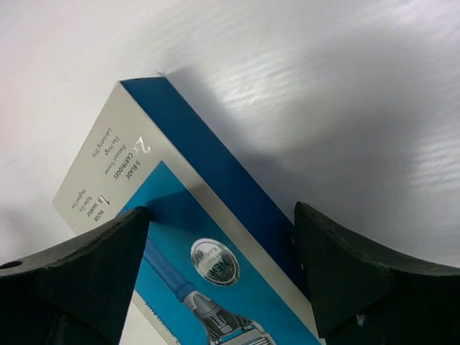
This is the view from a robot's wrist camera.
what sideways move puts the gripper in line with the box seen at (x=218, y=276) (mm)? Use signs: + is right.

-2

